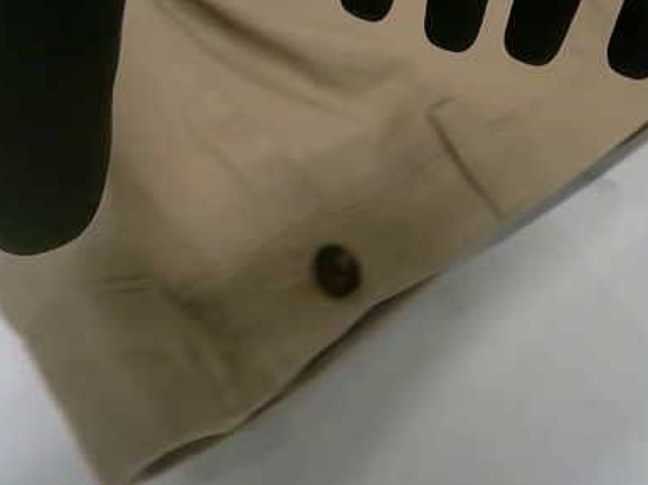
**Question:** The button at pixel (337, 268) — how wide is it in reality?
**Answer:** Approximately 0.7in

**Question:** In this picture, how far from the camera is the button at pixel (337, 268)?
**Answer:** Approximately 10.0in

